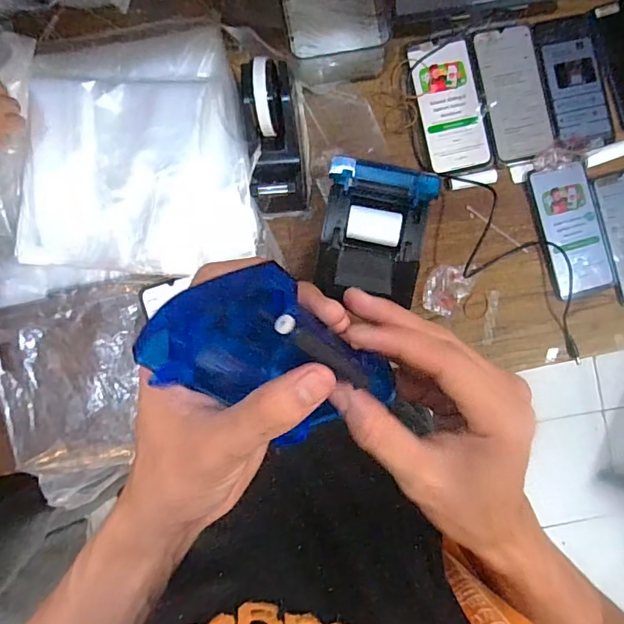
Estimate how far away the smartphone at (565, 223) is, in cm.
57.5
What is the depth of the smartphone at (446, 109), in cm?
57.5
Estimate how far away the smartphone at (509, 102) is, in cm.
57.5
